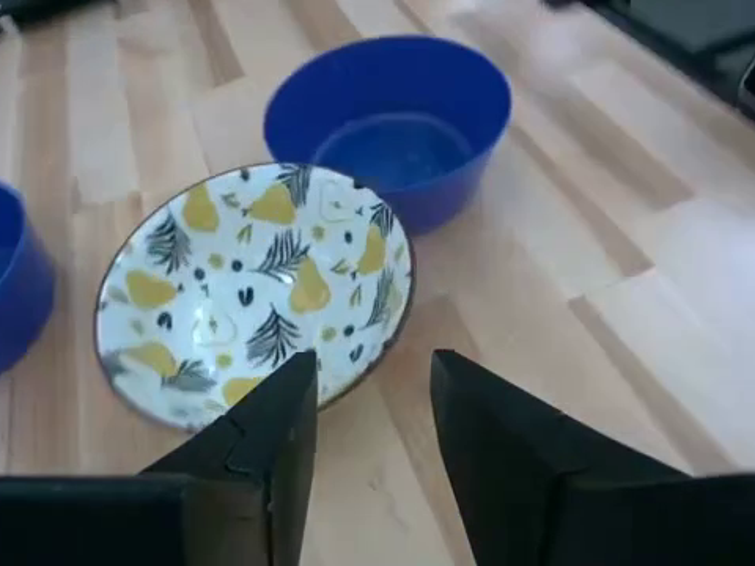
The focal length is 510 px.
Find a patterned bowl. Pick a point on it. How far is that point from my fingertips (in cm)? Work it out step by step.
Where the fingertips would meet: at (379, 377), depth ≈ 11.0 cm
Patterned bowl: at (260, 274), depth ≈ 24.4 cm
Ahead = object depth - fingertip depth = 24.4 - 11.0 = 13.4 cm
Right of the fingertips ≈ -4.5 cm
Down from the fingertips ≈ -2.6 cm
Straight-line distance = sqrt(ahead^2 + right^2 + down^2) = sqrt(13.4^2 + (-4.5)^2 + (-2.6)^2) = 14.4 cm
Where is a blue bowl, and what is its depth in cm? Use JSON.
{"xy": [389, 112], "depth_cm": 30.8}
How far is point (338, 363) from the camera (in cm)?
21.2
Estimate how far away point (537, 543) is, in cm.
6.4
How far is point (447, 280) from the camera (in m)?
0.24
